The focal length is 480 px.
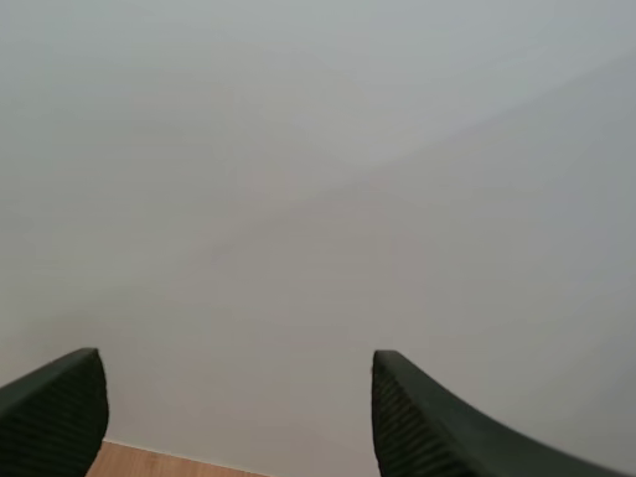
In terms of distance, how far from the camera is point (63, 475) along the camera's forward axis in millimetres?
92

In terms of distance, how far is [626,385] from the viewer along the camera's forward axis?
42.9cm

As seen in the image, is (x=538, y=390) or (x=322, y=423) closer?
(x=538, y=390)

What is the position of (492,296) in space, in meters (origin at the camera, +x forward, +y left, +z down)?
(0.393, -0.140, 0.047)

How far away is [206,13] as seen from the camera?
303 millimetres

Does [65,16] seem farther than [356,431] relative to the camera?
No

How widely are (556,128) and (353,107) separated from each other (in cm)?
13.6

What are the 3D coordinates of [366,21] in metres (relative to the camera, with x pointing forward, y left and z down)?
(0.303, -0.030, -0.137)

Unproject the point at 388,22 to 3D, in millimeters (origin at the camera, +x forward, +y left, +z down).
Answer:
(303, -44, -136)

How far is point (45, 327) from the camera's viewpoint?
0.434m

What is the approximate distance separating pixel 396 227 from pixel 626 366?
24.1cm

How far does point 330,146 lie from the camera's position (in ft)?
1.119

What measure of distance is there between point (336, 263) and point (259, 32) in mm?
178

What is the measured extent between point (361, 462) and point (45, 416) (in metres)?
0.455

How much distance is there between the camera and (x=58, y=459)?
9.0 centimetres

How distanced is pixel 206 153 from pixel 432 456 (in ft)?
0.995

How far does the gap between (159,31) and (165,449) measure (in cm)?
41.0

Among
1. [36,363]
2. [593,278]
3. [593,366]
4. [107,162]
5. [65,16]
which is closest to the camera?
[65,16]

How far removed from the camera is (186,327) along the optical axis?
424 mm

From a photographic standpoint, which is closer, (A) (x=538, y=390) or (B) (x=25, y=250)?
(B) (x=25, y=250)

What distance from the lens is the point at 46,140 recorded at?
1.139ft

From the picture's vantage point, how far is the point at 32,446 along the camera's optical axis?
0.082 meters

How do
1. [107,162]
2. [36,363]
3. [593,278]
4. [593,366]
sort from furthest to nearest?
[36,363], [593,366], [593,278], [107,162]
